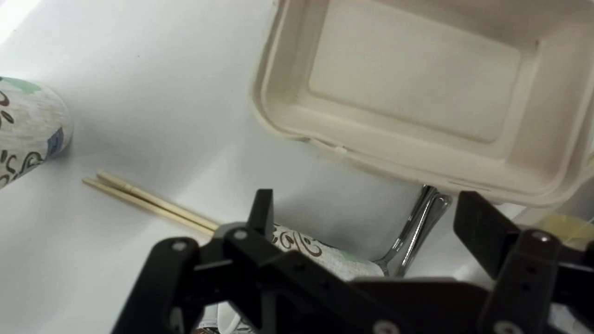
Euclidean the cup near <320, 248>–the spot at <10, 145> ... 20.3 centimeters
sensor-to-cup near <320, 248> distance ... 25.9 centimeters
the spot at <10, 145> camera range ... 18.7 centimeters
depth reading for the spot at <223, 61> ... 25.9 centimeters
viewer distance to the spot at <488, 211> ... 13.4 centimeters
